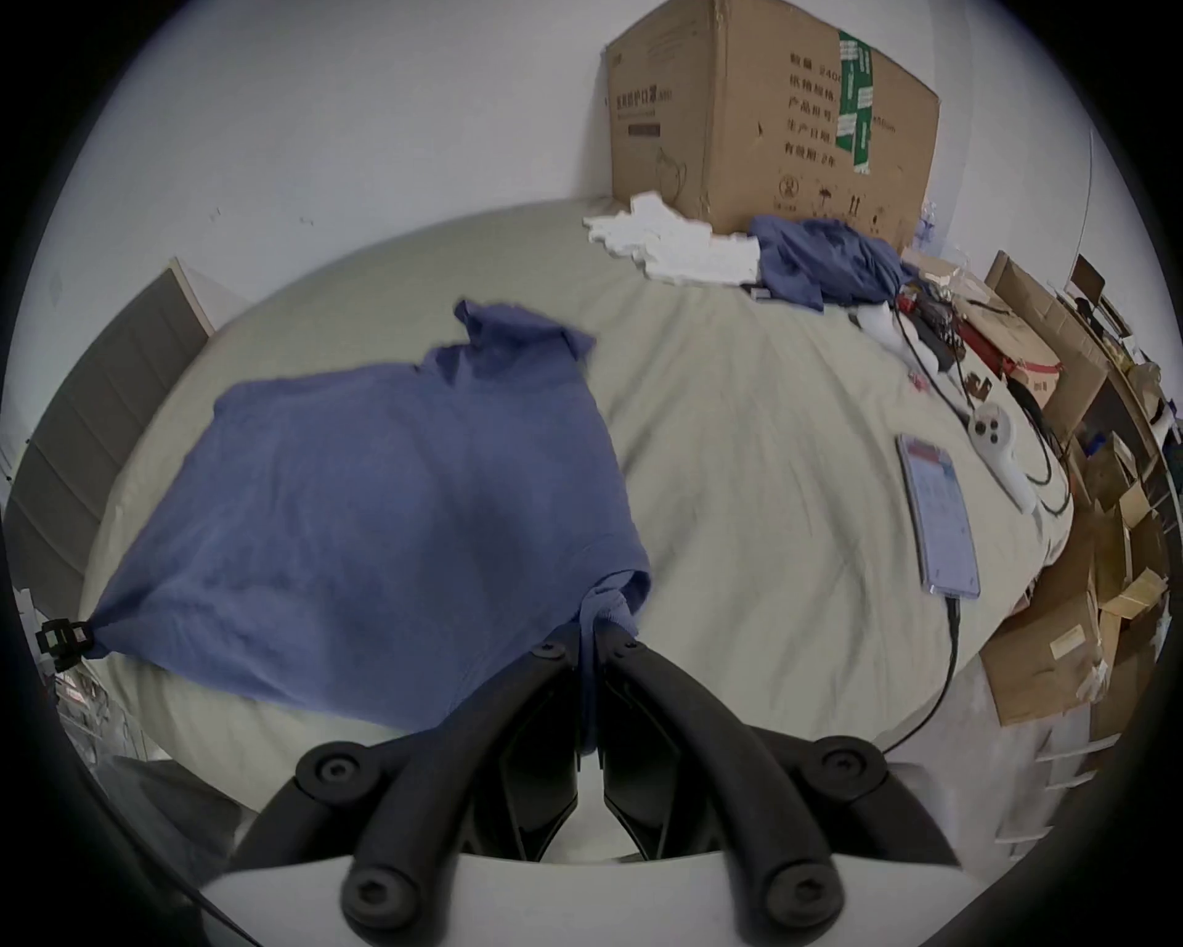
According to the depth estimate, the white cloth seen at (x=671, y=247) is 15.7 in from the camera.
